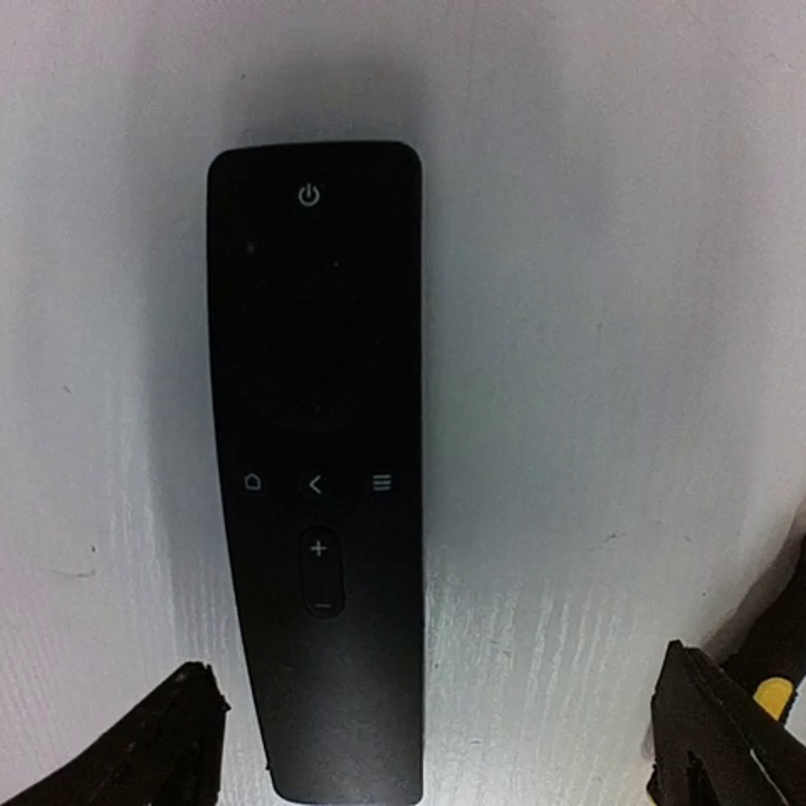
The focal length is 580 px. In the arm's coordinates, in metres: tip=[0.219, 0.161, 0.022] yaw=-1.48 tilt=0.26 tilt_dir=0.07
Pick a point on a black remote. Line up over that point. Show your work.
Black remote: at (316, 225)
Going straight down, the gripper lands at: (431, 637)
Error right in the image ≈ -0.018 m
Error up in the image ≈ 0.081 m
Image right, in the arm's axes = (cos(yaw), sin(yaw)) = (cos(-1.48), sin(-1.48)) = (0.091, -0.996)
Image up, in the arm's axes = (-sin(yaw), cos(yaw)) = (0.996, 0.091)
Move = error right * image right + error up * image up = -0.018 * (0.091, -0.996) + 0.081 * (0.996, 0.091) = (0.079, 0.025) m
Target = tip + move = (0.219, 0.161) + (0.079, 0.025) = (0.298, 0.186) m
Distance to move = sqrt(0.079^2 + 0.025^2) = 0.083 m
Already lined up (within 0.02 m)? 0.083 >= 0.02, so no
